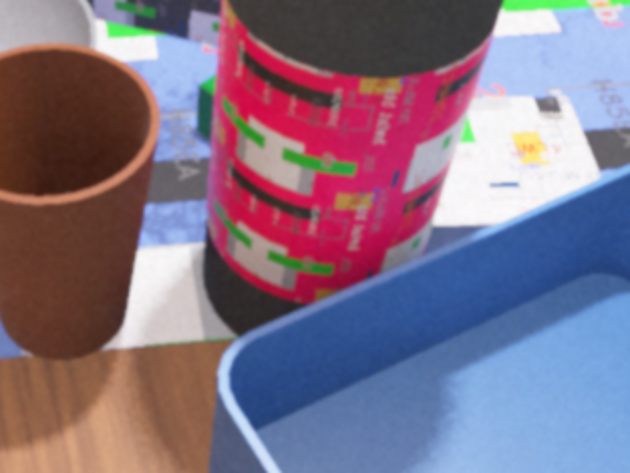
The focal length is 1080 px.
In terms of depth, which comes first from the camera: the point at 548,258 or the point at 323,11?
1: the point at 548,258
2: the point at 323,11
2

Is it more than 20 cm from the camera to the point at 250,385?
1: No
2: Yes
2

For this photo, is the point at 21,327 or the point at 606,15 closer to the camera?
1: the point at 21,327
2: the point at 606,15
1

